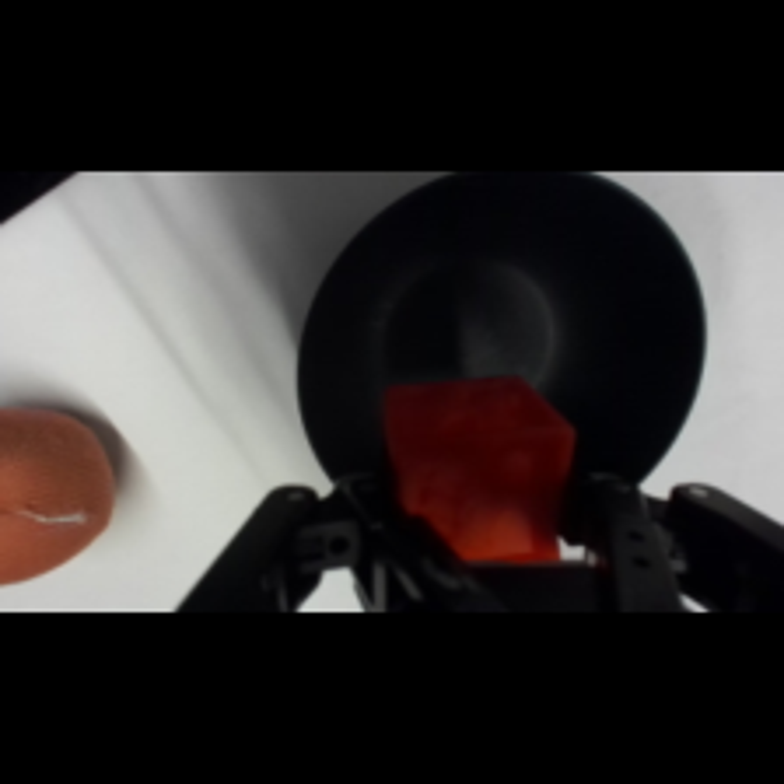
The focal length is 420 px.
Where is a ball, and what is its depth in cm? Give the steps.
Position in the image: (54, 474)
Edges: (57, 414), (57, 565)
Size in the image = 565 − 414 = 151 px
True size ≈ 7.8 cm
Distance = focal length × true size / size in the image = 420 × 7.8 / 151 = 21.7 cm
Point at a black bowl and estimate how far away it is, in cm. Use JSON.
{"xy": [572, 288], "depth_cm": 21.5}
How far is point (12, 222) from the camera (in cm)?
21.3
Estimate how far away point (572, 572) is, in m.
0.086
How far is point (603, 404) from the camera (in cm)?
22.2
